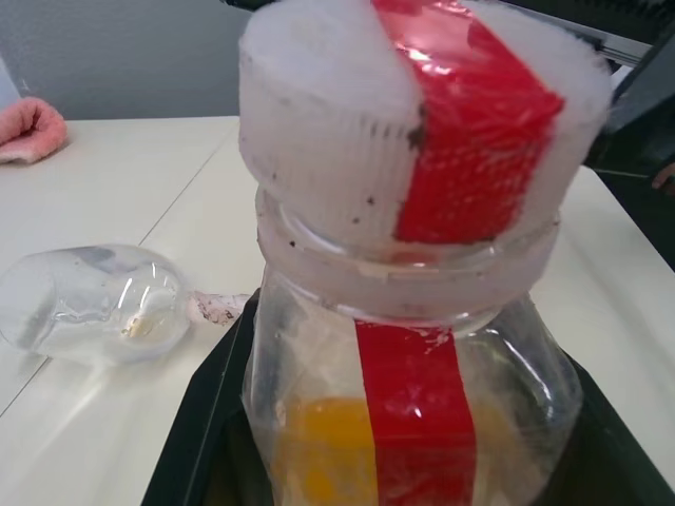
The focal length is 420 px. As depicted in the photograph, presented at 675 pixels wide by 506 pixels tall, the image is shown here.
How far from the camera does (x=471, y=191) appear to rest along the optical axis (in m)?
0.072

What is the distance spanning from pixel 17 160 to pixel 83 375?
44.8cm

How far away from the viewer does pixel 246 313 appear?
7.0 cm

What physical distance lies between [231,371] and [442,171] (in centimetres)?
4.7

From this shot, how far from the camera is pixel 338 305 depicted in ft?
0.215

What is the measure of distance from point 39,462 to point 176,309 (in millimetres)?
103

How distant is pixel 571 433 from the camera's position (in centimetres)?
6.2

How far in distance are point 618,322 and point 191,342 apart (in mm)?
289

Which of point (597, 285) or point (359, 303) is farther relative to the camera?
point (597, 285)

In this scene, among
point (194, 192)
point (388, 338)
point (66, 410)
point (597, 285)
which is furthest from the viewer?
point (194, 192)

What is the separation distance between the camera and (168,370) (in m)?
0.249

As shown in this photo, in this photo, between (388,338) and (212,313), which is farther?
(212,313)

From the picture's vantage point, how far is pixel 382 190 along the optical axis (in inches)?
2.78

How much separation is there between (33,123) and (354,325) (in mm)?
693

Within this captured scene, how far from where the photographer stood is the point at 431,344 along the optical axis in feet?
0.199

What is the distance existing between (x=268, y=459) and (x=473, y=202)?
0.172ft

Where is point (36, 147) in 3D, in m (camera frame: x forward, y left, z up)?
(0.541, 0.393, 0.132)

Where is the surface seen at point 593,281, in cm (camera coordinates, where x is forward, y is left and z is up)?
(32.6, -19.6, -2.6)

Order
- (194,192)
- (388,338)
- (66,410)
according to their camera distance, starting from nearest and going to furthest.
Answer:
1. (388,338)
2. (66,410)
3. (194,192)

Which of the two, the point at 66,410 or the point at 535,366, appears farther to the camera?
the point at 66,410

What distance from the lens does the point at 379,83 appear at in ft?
0.232

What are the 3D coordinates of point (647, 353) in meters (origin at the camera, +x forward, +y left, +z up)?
(0.272, -0.199, -0.069)

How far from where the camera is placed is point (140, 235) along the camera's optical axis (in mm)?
392
